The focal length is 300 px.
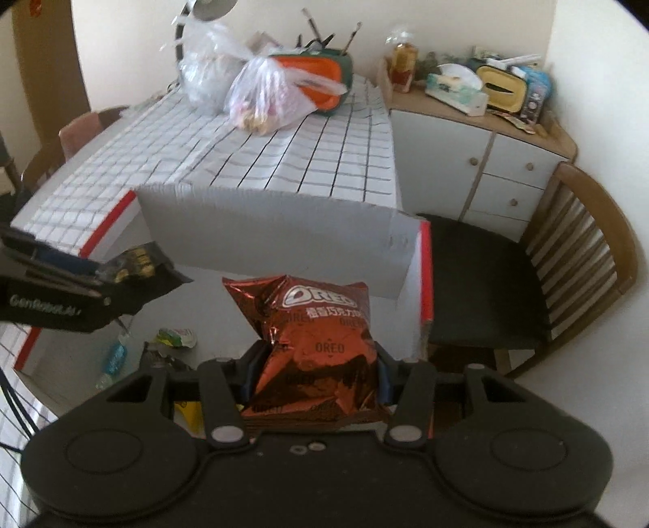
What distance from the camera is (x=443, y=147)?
0.70m

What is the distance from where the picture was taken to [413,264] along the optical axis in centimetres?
23.8

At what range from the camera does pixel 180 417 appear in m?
0.22

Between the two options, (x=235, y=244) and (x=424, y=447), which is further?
(x=235, y=244)

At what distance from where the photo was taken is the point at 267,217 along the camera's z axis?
25.4 centimetres

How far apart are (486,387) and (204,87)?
2.495 feet

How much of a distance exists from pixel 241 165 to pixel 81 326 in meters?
0.42

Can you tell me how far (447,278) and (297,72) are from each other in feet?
1.97

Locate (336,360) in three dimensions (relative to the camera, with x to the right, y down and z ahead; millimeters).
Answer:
(6, 29, 105)

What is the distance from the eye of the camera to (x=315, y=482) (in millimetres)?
44

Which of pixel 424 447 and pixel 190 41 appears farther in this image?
pixel 190 41

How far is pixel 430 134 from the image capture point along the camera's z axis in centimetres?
67.4

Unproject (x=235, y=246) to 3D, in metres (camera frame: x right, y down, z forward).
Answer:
(-0.082, -0.030, 0.288)

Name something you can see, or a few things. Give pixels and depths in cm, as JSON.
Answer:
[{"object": "brown Oreo bag", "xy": [314, 349], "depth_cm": 10.5}, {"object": "black packet", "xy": [142, 264], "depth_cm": 17.3}, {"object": "wooden chair", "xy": [568, 276], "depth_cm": 61.8}, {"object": "white cabinet", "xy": [479, 163], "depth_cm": 70.8}]

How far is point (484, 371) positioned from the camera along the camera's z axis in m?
0.08

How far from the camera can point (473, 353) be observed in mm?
972

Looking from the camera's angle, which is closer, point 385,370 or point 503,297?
point 385,370

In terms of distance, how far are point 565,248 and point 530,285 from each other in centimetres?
15.9
